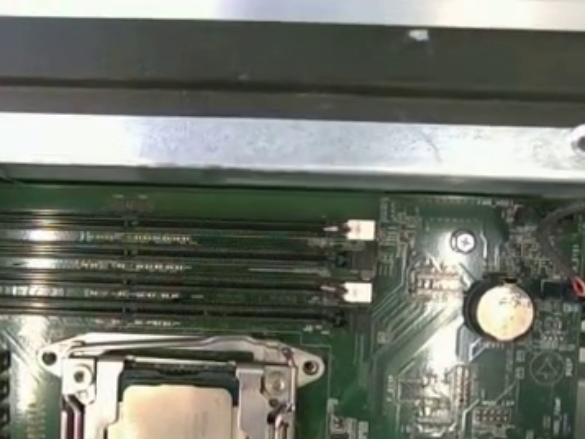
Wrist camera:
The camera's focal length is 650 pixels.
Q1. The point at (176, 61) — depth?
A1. approximately 8.2 cm

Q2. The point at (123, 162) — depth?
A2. approximately 8.3 cm

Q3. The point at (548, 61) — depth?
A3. approximately 8.8 cm

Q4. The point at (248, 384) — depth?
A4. approximately 22.7 cm

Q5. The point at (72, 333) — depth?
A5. approximately 22.6 cm

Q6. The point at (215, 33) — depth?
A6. approximately 8.3 cm

